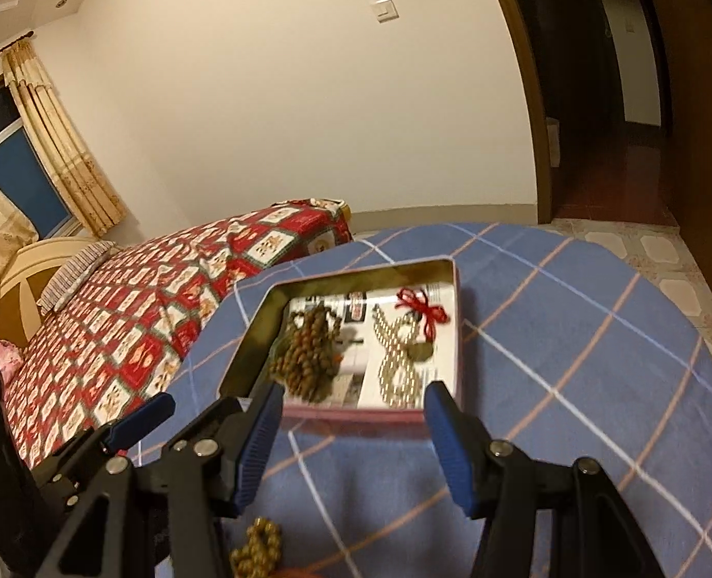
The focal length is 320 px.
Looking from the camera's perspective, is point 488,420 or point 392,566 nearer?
point 392,566

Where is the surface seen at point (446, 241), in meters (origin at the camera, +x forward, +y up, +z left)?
(0.356, 0.056, -0.106)

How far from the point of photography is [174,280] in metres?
0.58

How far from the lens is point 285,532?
17.4 centimetres

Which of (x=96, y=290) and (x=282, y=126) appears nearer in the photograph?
(x=96, y=290)

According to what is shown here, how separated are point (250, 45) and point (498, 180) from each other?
1.32 m

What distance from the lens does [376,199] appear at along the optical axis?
154.9cm

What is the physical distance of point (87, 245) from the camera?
4.817 feet

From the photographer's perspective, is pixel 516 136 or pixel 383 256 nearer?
pixel 383 256

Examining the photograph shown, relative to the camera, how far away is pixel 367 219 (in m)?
1.65

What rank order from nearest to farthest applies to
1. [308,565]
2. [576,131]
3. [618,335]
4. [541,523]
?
1. [541,523]
2. [308,565]
3. [618,335]
4. [576,131]

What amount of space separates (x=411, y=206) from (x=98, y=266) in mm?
1755

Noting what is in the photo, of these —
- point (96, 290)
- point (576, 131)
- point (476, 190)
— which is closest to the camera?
point (96, 290)

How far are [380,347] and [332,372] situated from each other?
0.05 m

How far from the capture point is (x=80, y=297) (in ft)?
3.59

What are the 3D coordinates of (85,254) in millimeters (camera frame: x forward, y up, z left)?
(1340, 235, 1582)

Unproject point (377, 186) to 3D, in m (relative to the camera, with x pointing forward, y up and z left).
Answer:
(1.488, 0.504, -0.104)

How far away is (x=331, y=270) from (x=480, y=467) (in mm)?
338

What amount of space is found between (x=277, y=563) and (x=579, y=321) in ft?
0.99

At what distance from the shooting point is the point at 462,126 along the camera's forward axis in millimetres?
1128

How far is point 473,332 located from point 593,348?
108 mm

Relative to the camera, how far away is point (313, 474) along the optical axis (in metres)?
0.21

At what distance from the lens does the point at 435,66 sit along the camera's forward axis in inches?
38.59
